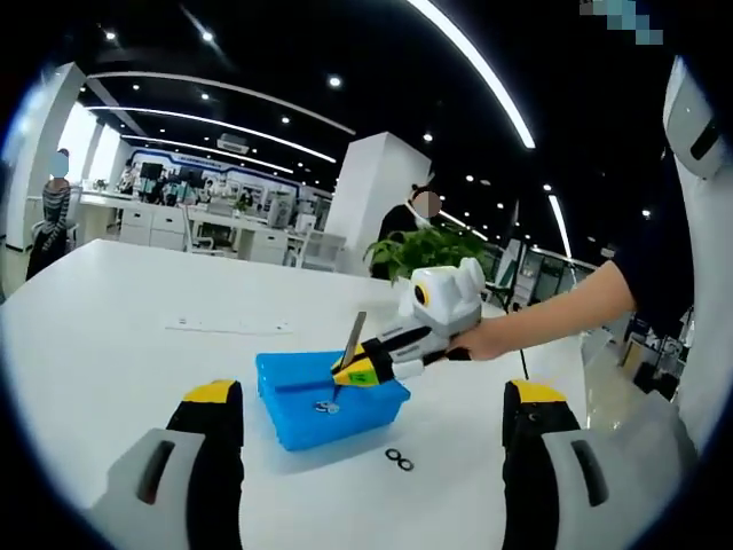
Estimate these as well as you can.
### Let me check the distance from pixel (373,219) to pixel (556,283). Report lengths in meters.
4.259

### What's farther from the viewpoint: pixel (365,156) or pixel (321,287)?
pixel (365,156)

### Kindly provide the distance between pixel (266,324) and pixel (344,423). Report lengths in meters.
0.304

